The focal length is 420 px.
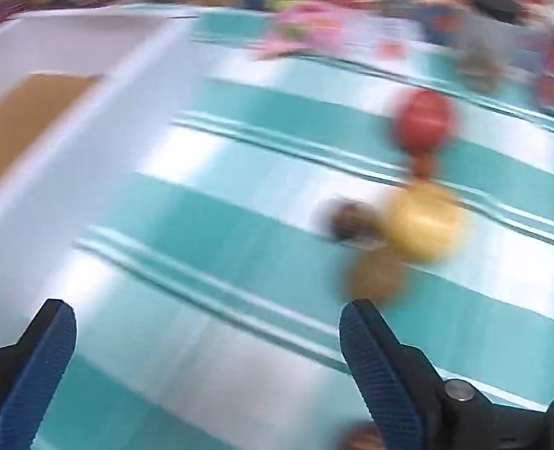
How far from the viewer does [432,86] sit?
18.62 inches

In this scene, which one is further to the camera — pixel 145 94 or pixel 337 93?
pixel 337 93

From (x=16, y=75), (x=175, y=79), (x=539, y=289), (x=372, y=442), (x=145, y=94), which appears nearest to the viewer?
(x=372, y=442)

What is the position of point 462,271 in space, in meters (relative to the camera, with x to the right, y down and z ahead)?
(0.152, 0.039, 0.317)

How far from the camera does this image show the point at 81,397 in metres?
0.256

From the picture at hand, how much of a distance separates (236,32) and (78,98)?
251mm

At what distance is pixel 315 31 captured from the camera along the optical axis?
48.4 centimetres

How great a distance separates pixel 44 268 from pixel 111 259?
0.190 feet

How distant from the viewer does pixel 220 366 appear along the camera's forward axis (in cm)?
27.6

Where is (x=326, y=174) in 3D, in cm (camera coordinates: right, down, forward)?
(4.7, -4.6, 38.7)

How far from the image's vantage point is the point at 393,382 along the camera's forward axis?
87 mm

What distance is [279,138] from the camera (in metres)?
0.420

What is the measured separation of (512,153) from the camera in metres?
0.400

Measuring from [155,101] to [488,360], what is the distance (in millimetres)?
367

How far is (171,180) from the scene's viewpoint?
38.6 cm

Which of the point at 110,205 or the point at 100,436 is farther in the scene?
the point at 110,205

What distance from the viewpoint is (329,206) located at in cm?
36.3

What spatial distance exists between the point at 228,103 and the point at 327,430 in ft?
1.164

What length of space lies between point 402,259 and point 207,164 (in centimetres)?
21.0

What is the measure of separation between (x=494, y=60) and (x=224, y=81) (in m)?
0.340

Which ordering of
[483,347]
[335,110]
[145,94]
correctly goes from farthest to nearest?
[335,110], [145,94], [483,347]

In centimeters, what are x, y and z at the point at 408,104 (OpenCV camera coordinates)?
(12.8, -11.0, 37.6)
